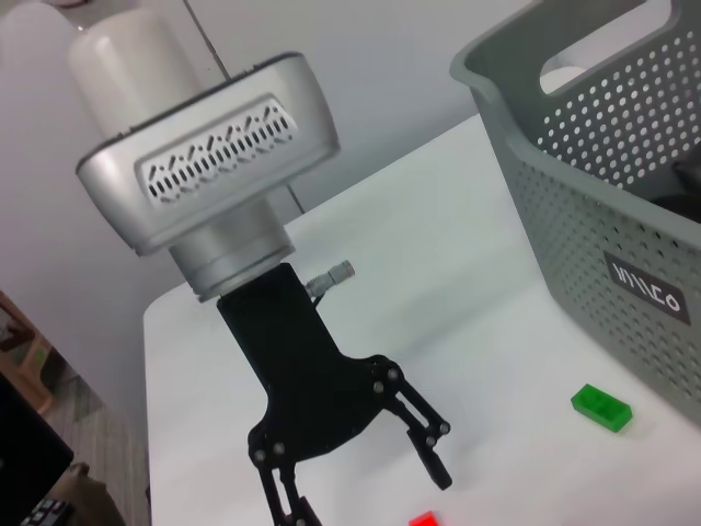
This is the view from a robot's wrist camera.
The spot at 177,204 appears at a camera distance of 27.6 cm.
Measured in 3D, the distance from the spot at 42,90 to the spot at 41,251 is 19.4 cm.
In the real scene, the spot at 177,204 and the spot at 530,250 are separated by 33.9 cm, point to point.
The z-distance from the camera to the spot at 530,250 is 53.8 cm.
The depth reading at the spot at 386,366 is 35.1 cm.
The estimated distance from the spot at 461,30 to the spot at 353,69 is 13.6 cm.
